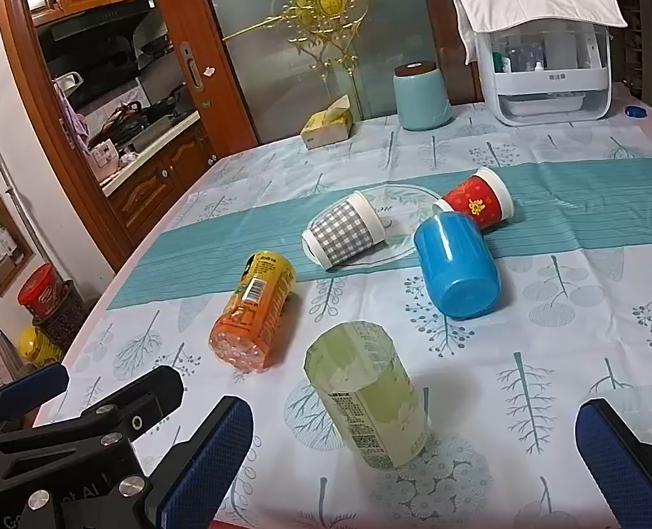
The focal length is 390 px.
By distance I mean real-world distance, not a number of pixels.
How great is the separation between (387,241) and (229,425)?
0.43 metres

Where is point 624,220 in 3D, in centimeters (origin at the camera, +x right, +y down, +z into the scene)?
(37.0, -6.5, 38.6)

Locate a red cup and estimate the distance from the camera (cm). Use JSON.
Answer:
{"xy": [478, 202], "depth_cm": 42.5}

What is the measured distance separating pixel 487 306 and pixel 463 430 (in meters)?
0.13

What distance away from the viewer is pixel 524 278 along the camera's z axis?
0.38m

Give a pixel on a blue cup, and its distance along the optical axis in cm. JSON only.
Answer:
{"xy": [459, 265], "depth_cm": 34.4}

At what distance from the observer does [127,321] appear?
0.60 meters

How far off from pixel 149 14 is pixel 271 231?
2.50 meters

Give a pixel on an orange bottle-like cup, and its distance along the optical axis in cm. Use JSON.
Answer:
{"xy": [255, 311], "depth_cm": 40.0}

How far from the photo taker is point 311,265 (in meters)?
0.53

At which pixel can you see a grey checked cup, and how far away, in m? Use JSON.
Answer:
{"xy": [346, 235], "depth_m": 0.469}

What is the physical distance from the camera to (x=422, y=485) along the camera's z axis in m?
0.25

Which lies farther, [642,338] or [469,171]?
[469,171]

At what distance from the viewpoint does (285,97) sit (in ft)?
3.33

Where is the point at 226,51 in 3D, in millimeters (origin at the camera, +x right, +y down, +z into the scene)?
(-306, -587, 950)

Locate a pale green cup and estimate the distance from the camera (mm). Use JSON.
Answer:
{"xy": [373, 392], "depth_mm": 218}

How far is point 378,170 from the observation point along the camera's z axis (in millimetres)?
690

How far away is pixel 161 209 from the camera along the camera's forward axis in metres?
1.88

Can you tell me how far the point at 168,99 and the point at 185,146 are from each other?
0.38 metres

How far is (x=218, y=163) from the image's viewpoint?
110.4 cm

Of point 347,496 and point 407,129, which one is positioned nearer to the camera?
point 347,496
